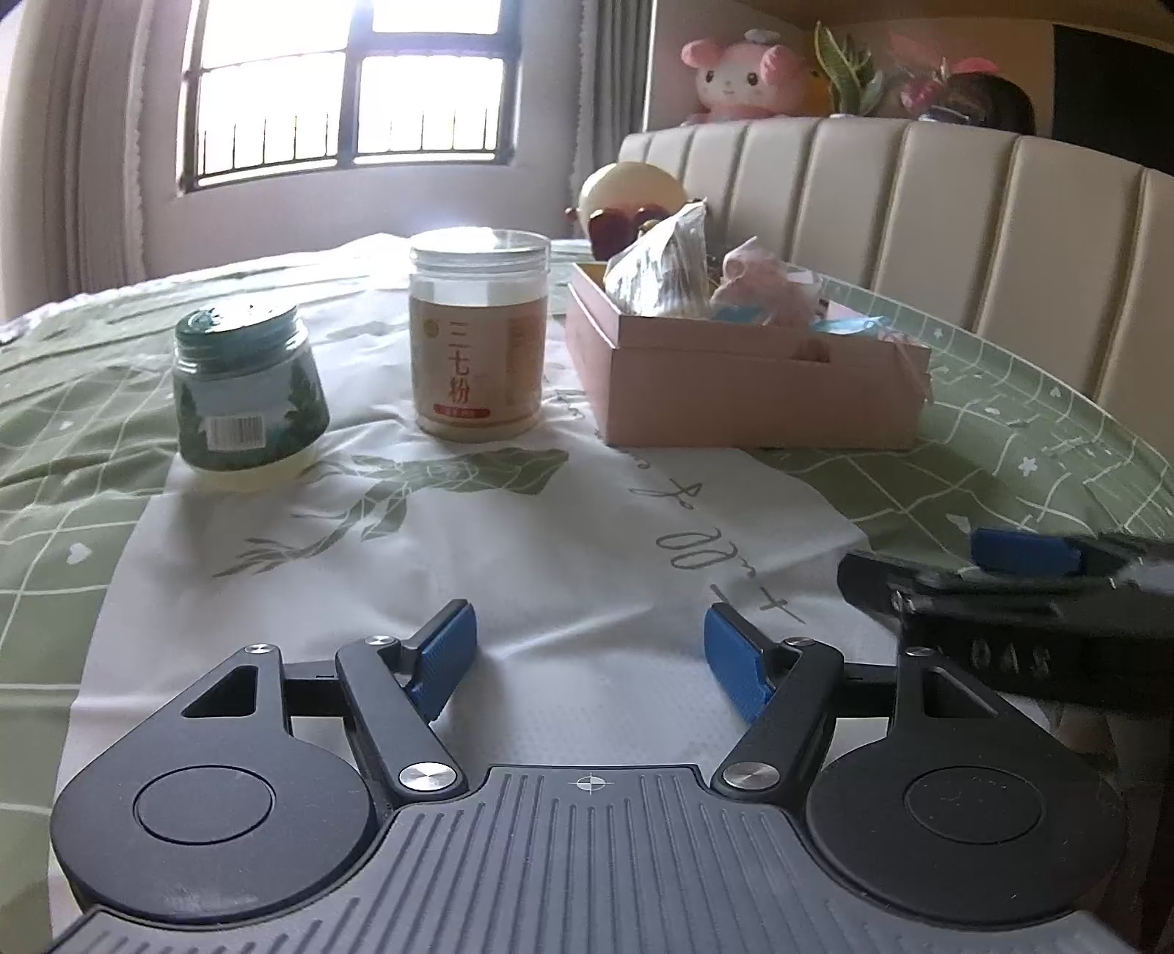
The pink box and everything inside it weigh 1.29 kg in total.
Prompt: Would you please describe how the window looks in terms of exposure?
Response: Bright and overexposed.

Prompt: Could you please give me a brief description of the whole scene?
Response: A gripper with blue-padded fingers faces a bed covered in a green and white patterned spread. Two jars and an open box filled with small items stand on the bed. A padded cream headboard and a bright window are in the background.

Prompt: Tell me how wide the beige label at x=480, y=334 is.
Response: 6.7 cm

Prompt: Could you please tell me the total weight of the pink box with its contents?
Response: 1.29 kg

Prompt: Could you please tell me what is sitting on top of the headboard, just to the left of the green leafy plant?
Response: It is a pink plush toy with a cute face and rounded ears.

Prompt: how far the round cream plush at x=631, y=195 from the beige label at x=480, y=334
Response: 84.4 cm

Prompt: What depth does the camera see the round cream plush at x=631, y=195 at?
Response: 93.7 cm

